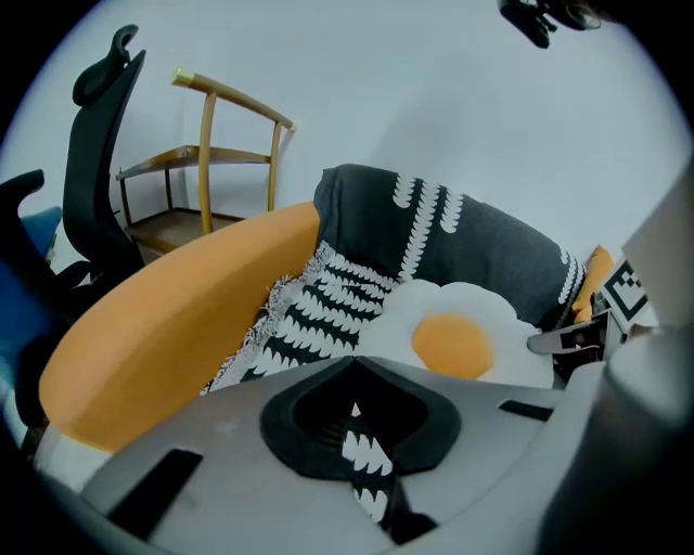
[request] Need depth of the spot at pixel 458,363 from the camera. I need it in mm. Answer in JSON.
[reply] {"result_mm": 201}
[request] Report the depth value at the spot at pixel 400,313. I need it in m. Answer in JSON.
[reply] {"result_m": 0.276}
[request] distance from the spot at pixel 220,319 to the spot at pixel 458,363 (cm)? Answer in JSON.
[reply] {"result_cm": 33.4}
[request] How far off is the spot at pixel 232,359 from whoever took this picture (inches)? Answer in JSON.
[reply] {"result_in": 7.8}
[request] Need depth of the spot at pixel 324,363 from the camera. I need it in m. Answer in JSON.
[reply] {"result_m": 0.095}
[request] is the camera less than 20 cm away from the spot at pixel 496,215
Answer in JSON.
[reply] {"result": false}
